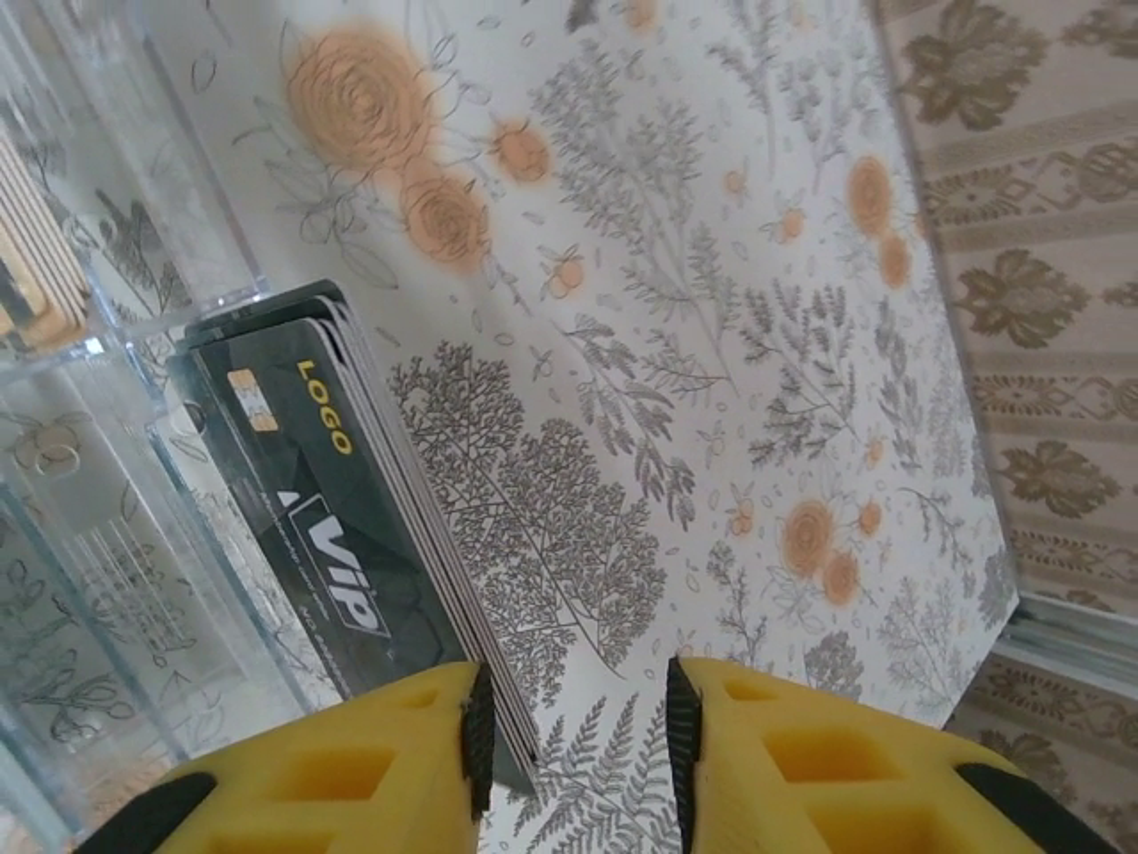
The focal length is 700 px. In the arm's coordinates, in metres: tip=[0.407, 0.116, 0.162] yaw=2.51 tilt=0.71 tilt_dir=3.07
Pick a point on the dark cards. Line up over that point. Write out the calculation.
Dark cards: pixel (320, 516)
Where the gripper would land: (489, 635)
Error right in the image ≈ -0.020 m
Error up in the image ≈ 0.019 m
Image right, in the arm's axes = (cos(yaw), sin(yaw)) = (cos(2.51), sin(2.51)) = (-0.807, 0.590)
Image up, in the arm's axes = (-sin(yaw), cos(yaw)) = (-0.590, -0.807)
Move = error right × image right + error up × image up = -0.020 × (-0.807, 0.590) + 0.019 × (-0.590, -0.807) = (0.005, -0.027) m
Target = tip + move = (0.407, 0.116) + (0.005, -0.027) = (0.412, 0.089) m
Distance to move = √(0.005² + (-0.027)²) = 0.027 m
Lined up before moving (within 0.02 m)? 0.027 ≥ 0.02, so no
